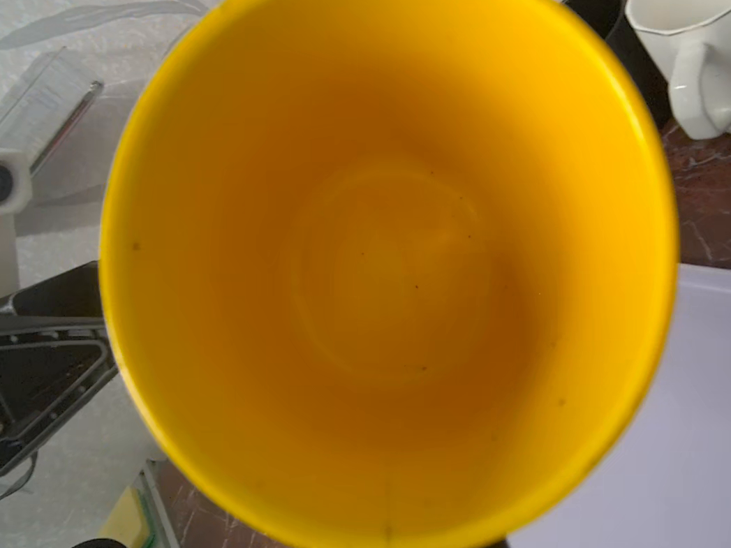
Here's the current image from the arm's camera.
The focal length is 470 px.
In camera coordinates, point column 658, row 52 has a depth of 0.26 meters.
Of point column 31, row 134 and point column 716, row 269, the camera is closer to point column 716, row 269.
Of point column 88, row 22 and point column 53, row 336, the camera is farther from point column 88, row 22.
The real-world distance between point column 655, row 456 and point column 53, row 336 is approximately 0.32 meters.
